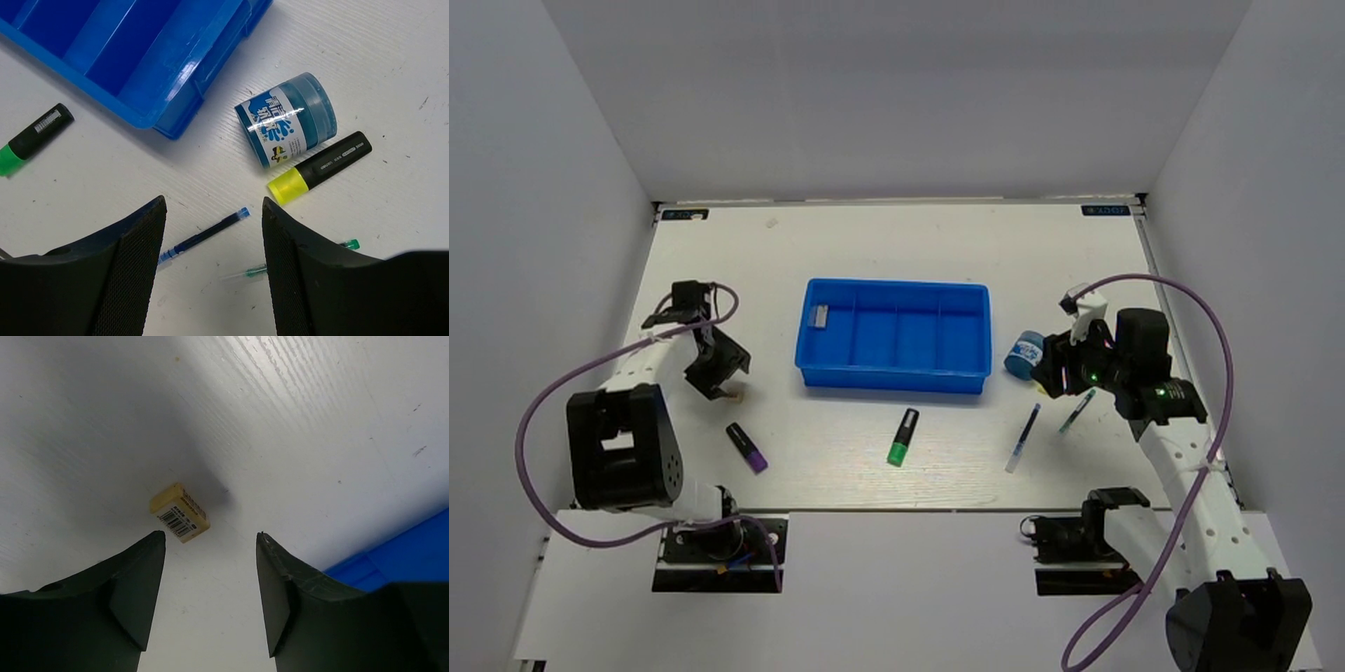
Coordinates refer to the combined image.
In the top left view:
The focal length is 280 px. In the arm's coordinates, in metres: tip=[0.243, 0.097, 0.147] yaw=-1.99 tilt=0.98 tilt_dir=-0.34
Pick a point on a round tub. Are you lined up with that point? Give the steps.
Round tub: at (286, 120)
Spot straight below the gripper: (233, 200)
Offset right in the picture ≈ 0.047 m
Offset up in the picture ≈ 0.065 m
Picture right, in the arm's axes = (cos(yaw), sin(yaw)) = (cos(-1.99), sin(-1.99)) = (-0.407, -0.913)
Picture up, in the arm's axes = (-sin(yaw), cos(yaw)) = (0.913, -0.407)
Move = offset right × picture right + offset up × picture up = 0.047 × (-0.407, -0.913) + 0.065 × (0.913, -0.407) = (0.040, -0.069) m
Target = tip + move = (0.243, 0.097) + (0.040, -0.069) = (0.283, 0.028) m
Length of the move = √(0.040² + (-0.069)²) = 0.080 m
Lined up (within 0.02 m)? 0.080 ≥ 0.02, so no
